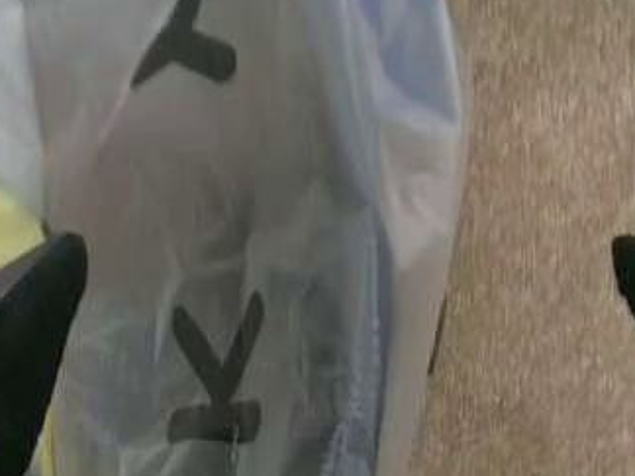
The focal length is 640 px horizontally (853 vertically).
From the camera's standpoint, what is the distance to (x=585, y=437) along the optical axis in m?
0.343

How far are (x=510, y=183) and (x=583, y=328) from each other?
74 millimetres

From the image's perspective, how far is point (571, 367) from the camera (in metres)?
0.352

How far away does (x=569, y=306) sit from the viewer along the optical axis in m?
0.361

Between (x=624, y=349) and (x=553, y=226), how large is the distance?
0.205ft

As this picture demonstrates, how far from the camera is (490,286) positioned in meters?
0.368

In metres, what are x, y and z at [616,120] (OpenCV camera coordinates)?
(0.176, -0.052, 0.386)

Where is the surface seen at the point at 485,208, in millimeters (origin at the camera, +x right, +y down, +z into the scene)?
(98, -13, 380)

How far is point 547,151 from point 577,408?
113mm

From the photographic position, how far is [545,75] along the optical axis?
397 mm

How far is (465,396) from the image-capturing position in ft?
1.161

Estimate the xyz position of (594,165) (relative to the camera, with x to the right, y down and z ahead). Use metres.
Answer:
(0.161, -0.032, 0.380)

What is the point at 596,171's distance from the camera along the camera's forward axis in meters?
0.379

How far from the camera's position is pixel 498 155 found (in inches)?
15.24

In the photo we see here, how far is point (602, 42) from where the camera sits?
0.399 m
